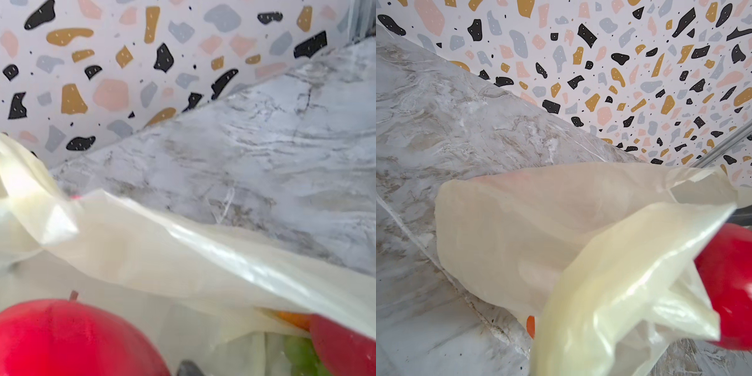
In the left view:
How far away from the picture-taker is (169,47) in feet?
1.94

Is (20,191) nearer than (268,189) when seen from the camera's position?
Yes

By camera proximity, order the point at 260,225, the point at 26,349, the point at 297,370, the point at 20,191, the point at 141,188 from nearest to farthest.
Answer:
the point at 26,349 → the point at 20,191 → the point at 297,370 → the point at 260,225 → the point at 141,188

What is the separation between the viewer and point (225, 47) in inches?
25.01

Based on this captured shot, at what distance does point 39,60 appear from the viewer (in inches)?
19.87

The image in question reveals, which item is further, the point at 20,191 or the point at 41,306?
the point at 20,191

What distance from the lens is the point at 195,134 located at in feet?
1.81

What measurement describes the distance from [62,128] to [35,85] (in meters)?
0.08

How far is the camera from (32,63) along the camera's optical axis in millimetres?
502

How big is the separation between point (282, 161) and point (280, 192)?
4.6 cm

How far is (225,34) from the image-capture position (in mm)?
623

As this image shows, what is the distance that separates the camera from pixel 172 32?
580mm

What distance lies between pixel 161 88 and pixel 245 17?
151 mm

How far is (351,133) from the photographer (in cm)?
52.9

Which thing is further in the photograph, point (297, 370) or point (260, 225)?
point (260, 225)

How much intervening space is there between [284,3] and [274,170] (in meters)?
0.28

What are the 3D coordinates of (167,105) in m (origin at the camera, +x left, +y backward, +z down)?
(0.036, -0.647, -0.124)

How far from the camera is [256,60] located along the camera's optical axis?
2.221ft

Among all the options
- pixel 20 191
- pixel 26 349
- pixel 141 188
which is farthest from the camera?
pixel 141 188

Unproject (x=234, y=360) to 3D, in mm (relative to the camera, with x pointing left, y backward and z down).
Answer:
(-31, -353, 129)

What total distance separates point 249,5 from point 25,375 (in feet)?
2.04

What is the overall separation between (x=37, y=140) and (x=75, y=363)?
547mm

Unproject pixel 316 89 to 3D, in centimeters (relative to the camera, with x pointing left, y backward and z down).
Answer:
(-15.6, -59.2, -12.3)
